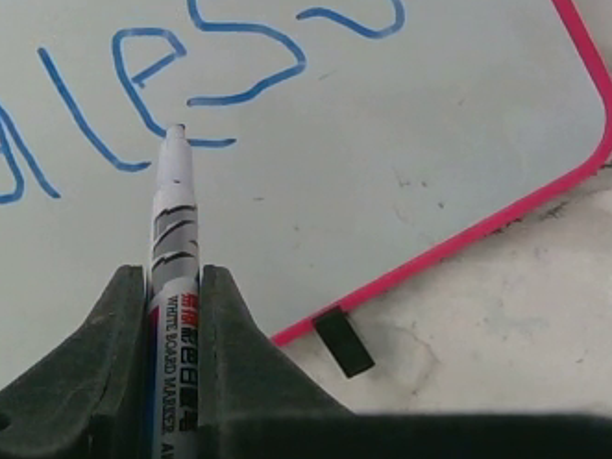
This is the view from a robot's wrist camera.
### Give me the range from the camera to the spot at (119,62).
10.4 inches

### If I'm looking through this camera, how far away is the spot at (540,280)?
12.2 inches

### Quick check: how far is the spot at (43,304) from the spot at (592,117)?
8.9 inches

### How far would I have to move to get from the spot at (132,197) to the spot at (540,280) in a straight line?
6.6 inches

